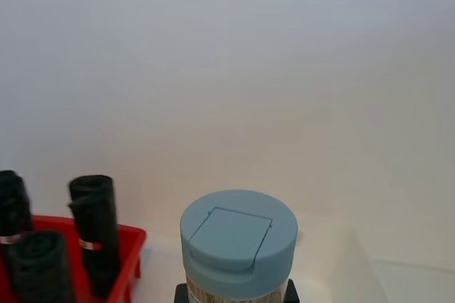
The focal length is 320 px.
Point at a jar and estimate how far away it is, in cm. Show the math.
Position in the image: (238, 233)
Edge pixels: (186, 275), (289, 272)
Apparent span = √((289 - 186)² + (275 - 272)²) = 103 px
Actual span ≈ 4.0 cm
Depth = focal length × actual span / apparent span = 320 × 4.0 / 103 = 12.4 cm
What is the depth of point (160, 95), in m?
0.448
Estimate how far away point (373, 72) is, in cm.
41.4
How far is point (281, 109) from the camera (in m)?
0.446
